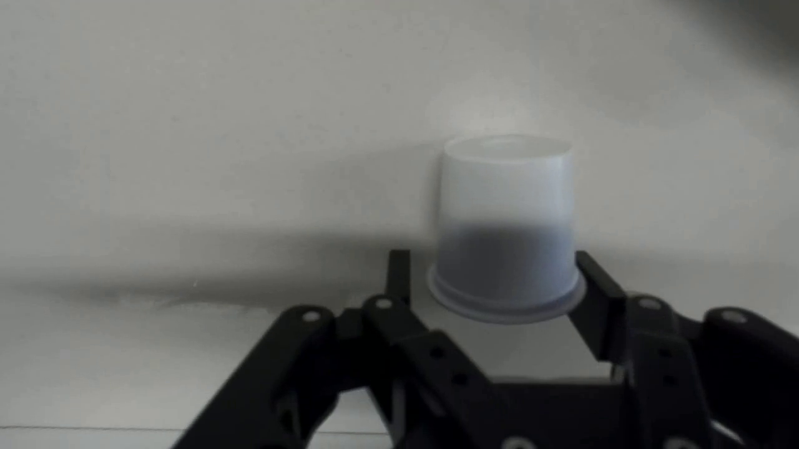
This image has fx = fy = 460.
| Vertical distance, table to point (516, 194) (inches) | 0.9 |
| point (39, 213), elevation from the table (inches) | 0.0 |
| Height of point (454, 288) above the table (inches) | 1.0 |
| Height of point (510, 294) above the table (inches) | 1.4 |
